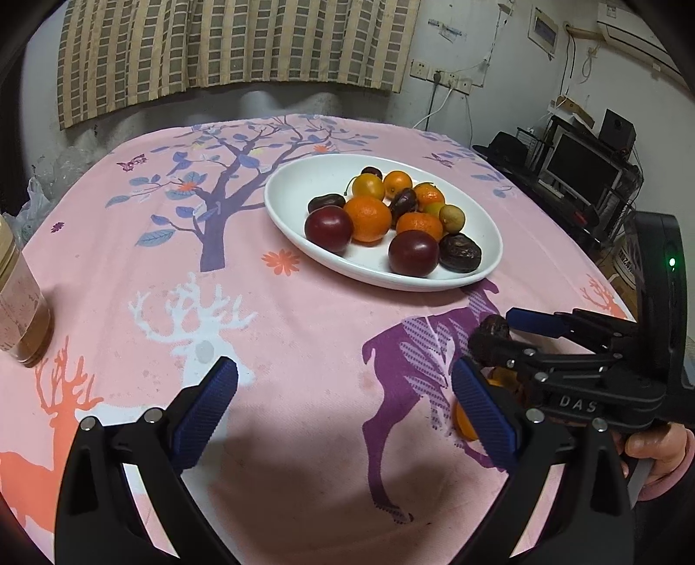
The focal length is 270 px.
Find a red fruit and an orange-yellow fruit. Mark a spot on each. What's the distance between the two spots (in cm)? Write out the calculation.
Red fruit: pixel (329, 224), depth ≈ 20.2 cm
Orange-yellow fruit: pixel (370, 216), depth ≈ 22.3 cm
Gap across the image ≈ 3.6 cm
Depth gap = 22.3 - 20.2 = 2.1 cm
Total distance = √(gap across the image² + depth gap²) = √(3.6² + 2.1²) = 4.2 cm
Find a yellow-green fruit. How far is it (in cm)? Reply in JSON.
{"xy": [452, 216], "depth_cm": 22.5}
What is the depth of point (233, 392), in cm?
10.5
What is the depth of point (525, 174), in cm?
92.1
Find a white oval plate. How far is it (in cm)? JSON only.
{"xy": [295, 183], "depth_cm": 28.7}
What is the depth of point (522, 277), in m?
0.26
